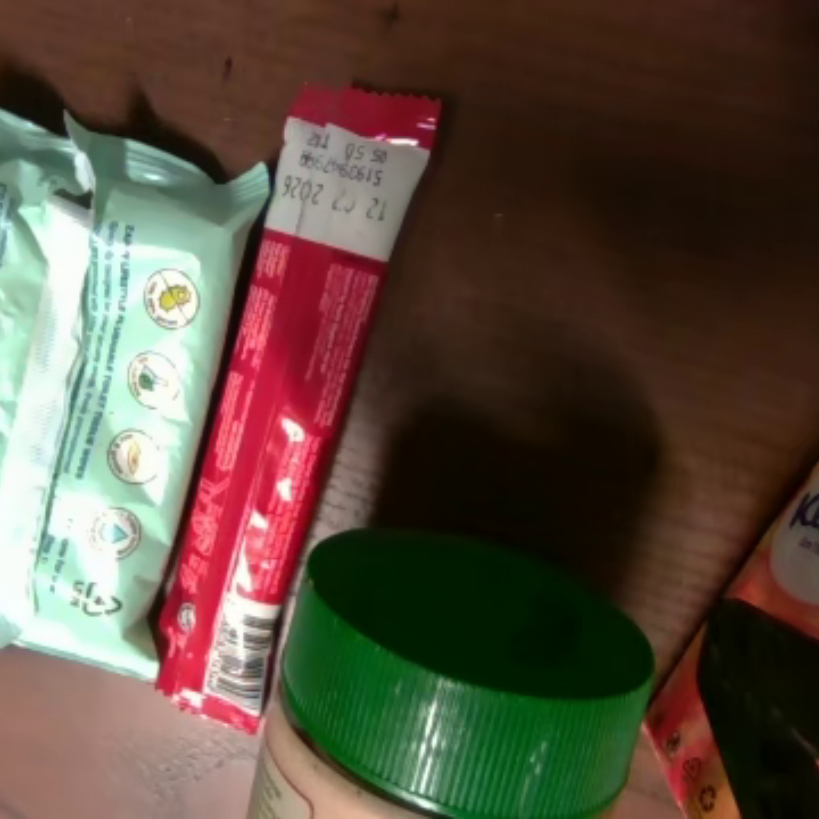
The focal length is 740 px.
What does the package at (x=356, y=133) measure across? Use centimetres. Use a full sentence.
The span of the package at (x=356, y=133) from edge to edge is 2.7 centimetres.
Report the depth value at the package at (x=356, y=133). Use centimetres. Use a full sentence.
The package at (x=356, y=133) lies at roughly 15.7 centimetres from the camera.
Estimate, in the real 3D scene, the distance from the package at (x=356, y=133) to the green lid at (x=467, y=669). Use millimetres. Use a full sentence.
Between the package at (x=356, y=133) and the green lid at (x=467, y=669), the distance is 109 millimetres.
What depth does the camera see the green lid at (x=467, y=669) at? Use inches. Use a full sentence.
The depth of the green lid at (x=467, y=669) is 4.4 inches.
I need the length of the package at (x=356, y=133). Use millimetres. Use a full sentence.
At its longest, the package at (x=356, y=133) measures roughly 153 millimetres.
